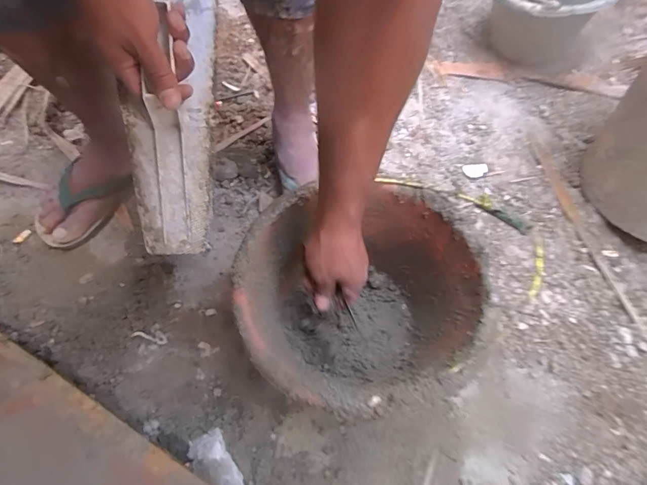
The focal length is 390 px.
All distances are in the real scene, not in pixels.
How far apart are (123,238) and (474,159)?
0.648m

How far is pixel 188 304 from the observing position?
593mm

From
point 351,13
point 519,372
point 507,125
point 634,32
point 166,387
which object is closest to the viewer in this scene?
point 351,13

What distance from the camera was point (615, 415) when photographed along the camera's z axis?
57.9 cm

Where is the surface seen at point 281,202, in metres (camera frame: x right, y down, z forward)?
(-0.050, -0.049, 0.468)

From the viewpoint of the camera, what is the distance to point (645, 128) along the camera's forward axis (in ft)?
1.911

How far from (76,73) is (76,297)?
1.030 feet

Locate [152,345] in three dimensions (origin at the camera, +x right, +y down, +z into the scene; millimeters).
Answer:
(-249, 150, 565)

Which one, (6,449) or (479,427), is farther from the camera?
(479,427)

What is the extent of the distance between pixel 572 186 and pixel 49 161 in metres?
0.957

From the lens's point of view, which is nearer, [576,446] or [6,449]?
[6,449]

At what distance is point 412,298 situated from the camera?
58.8 cm

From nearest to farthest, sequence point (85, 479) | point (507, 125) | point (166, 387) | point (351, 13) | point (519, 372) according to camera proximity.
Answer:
point (351, 13) < point (85, 479) < point (166, 387) < point (519, 372) < point (507, 125)

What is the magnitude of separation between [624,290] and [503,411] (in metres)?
0.308

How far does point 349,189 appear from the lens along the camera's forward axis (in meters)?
0.363

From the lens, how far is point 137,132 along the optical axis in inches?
16.90

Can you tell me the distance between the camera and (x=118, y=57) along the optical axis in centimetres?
34.7

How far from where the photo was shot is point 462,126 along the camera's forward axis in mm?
795

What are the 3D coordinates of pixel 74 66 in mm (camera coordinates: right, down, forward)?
(-327, -231, 510)

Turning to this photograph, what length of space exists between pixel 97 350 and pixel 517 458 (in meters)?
0.604

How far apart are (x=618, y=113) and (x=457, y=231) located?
396 mm

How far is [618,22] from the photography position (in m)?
0.988
